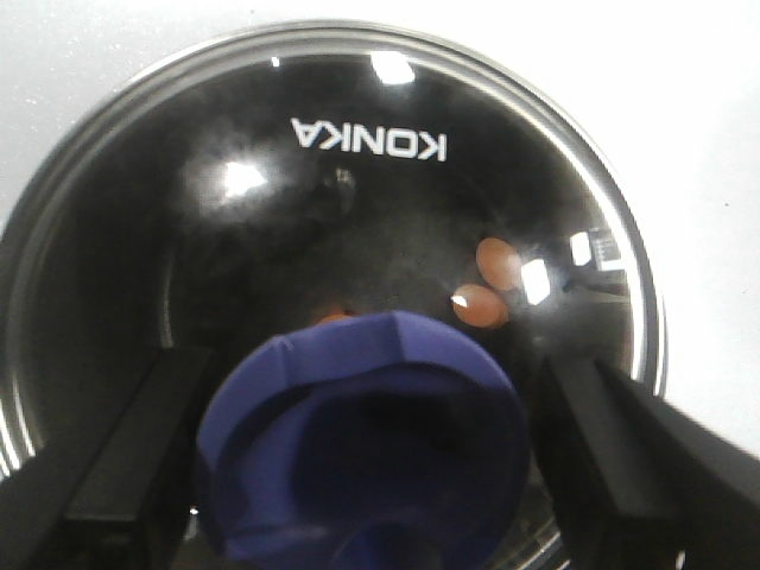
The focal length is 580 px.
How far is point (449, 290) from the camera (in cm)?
23.2
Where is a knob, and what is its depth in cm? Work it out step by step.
Location: (362, 445)
Opposite edges: (197, 440), (527, 440)
Size in the image = 527 - 197 = 330 px
True size ≈ 5.2 cm
Depth = focal length × true size / size in the image = 580 × 5.2 / 330 = 9.1 cm
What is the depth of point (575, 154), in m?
0.223
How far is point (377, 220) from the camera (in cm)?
22.9
